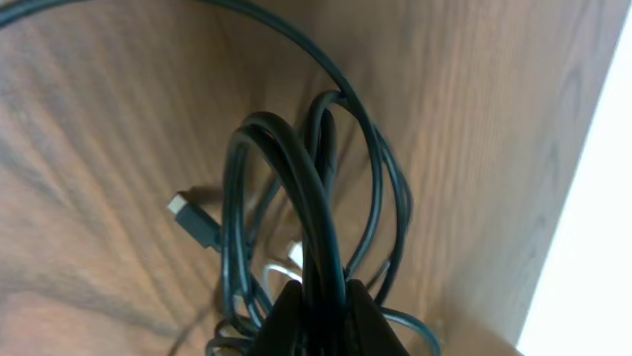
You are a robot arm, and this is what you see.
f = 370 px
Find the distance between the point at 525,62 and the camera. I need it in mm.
301 mm

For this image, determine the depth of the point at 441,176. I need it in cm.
30.3 cm

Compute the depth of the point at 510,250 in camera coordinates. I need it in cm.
51.2 cm

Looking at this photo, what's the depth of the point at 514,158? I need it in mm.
378 mm

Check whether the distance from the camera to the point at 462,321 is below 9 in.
no

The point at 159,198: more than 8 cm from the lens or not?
yes

